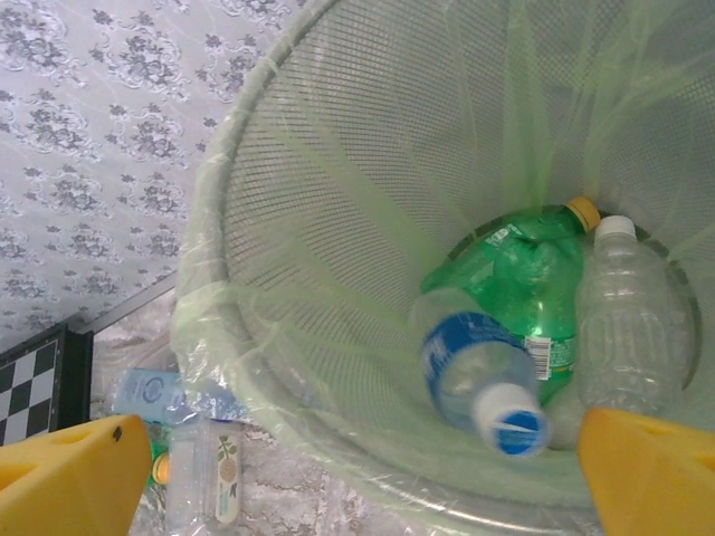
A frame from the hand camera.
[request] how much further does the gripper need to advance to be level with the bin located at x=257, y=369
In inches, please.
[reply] 1.9 in.
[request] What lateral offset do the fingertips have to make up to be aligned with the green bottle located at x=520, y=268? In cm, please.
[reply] Right by 13.3 cm.
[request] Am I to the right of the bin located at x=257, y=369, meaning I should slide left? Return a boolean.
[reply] True
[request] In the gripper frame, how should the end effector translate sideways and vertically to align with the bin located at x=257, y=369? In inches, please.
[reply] Left by 1.4 in, then down by 0.8 in.
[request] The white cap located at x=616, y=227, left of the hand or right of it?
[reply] Right.
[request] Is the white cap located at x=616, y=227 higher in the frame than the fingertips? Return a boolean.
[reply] True.
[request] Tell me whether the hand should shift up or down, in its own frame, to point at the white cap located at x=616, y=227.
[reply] Down.
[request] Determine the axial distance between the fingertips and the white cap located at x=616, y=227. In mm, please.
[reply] 275 mm.
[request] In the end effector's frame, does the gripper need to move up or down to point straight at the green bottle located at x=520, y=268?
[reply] Down.
